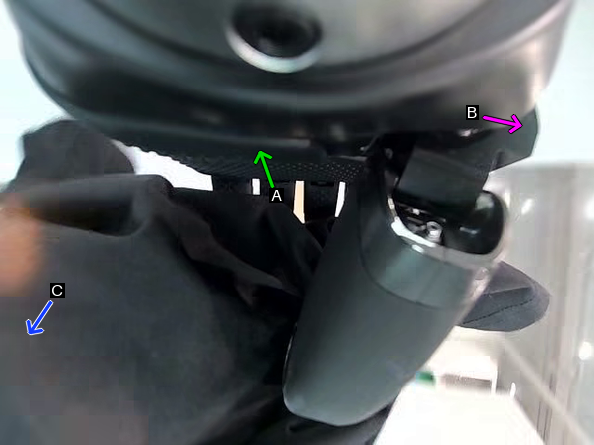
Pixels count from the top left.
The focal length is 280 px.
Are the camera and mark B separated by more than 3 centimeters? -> yes
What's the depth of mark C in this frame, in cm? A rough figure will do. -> 7 centimeters
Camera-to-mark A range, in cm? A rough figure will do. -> 7 centimeters
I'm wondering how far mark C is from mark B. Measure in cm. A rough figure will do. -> 13 centimeters
